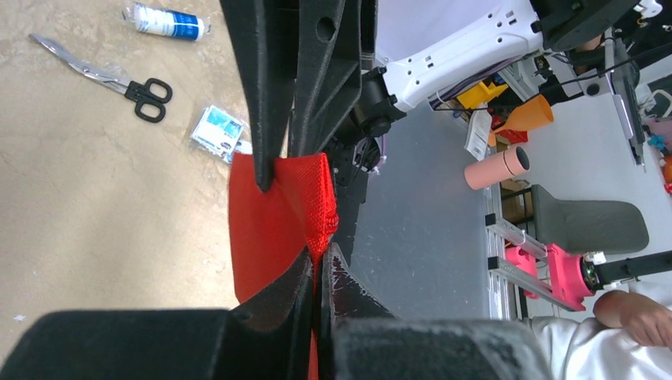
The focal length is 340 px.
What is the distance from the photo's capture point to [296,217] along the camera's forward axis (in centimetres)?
14.9

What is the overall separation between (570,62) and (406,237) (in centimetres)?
48.9

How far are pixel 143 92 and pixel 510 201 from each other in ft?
8.070

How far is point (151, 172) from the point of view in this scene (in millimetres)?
401

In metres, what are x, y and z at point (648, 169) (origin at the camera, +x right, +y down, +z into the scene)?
(1.856, -0.147, 2.032)

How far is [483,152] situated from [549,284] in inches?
15.64

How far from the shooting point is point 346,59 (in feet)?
0.594

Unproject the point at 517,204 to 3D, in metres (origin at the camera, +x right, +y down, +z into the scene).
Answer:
(1.228, 0.078, 2.364)

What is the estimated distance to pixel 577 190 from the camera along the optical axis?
224.3 centimetres

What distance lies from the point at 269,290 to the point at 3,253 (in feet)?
1.149

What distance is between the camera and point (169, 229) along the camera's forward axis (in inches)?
15.53

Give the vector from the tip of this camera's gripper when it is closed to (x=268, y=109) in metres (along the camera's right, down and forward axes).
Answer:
(-0.027, -0.065, 0.013)

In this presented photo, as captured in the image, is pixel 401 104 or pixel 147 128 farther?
pixel 401 104

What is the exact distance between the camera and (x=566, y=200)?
2253mm

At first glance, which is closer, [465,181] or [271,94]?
[271,94]

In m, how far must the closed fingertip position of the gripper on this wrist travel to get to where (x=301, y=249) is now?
0.010

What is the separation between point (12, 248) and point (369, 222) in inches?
17.80

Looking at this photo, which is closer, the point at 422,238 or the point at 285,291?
the point at 285,291

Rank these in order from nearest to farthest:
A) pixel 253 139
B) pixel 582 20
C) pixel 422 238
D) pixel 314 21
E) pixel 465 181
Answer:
pixel 314 21 → pixel 253 139 → pixel 582 20 → pixel 422 238 → pixel 465 181

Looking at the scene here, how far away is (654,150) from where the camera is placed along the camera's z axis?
7.118 ft

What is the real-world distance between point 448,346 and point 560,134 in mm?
3036

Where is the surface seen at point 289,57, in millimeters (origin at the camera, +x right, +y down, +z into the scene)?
(-26, -68, 171)

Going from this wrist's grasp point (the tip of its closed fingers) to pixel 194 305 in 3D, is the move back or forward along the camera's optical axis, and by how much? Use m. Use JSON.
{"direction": "forward", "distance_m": 0.239}

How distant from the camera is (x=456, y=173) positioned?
0.833 metres

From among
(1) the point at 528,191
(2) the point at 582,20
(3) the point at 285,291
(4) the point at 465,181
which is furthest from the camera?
(1) the point at 528,191

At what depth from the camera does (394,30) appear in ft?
2.441

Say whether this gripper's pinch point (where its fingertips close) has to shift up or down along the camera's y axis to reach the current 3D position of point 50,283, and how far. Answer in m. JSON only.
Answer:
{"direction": "down", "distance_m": 0.059}
